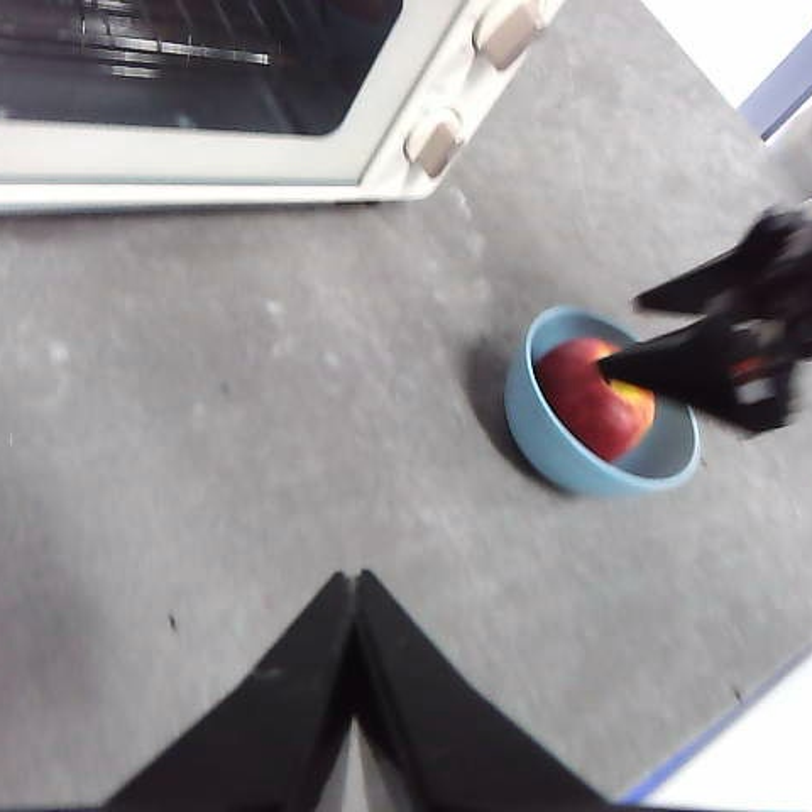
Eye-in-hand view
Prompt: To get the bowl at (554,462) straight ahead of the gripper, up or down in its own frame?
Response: down

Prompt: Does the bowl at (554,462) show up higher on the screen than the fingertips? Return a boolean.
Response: True

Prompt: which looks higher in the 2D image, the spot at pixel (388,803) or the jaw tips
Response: The jaw tips

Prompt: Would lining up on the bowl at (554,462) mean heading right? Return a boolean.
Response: True

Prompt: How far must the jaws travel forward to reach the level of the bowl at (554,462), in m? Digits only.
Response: 0.288

